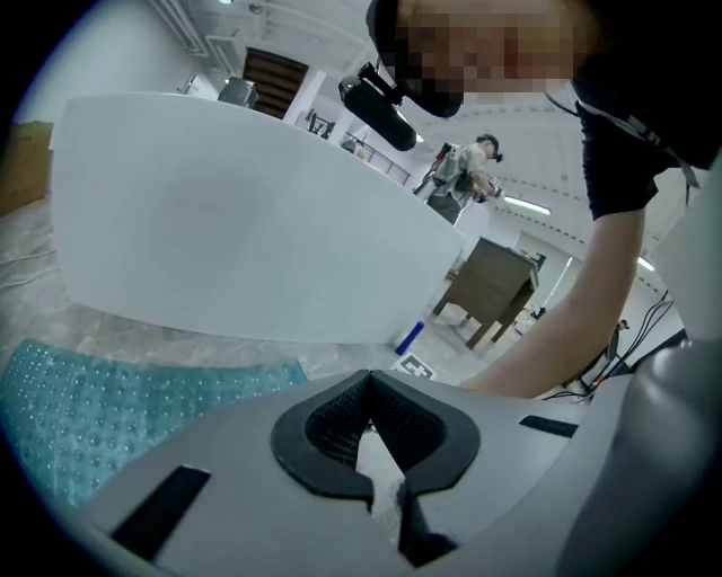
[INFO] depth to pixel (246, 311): 0.420m
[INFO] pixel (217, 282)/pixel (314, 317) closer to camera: Pixel (217, 282)
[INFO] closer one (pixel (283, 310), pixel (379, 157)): Pixel (283, 310)
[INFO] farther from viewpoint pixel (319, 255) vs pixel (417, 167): Pixel (417, 167)
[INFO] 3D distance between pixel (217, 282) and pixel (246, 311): 0.116m
